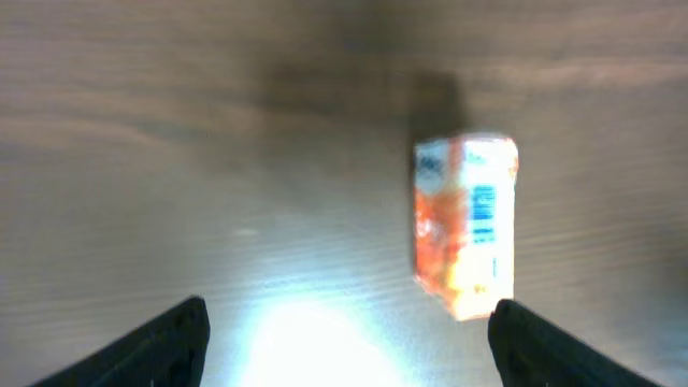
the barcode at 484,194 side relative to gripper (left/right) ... right
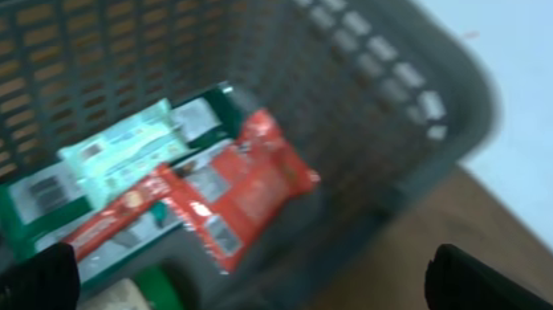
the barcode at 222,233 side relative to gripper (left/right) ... left
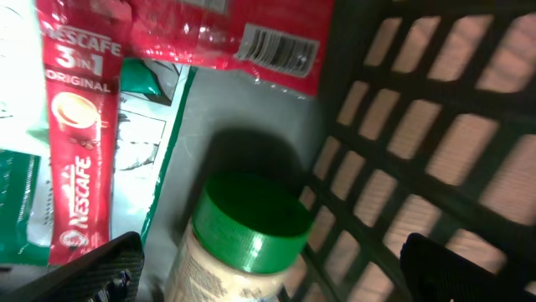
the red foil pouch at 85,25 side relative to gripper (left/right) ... left
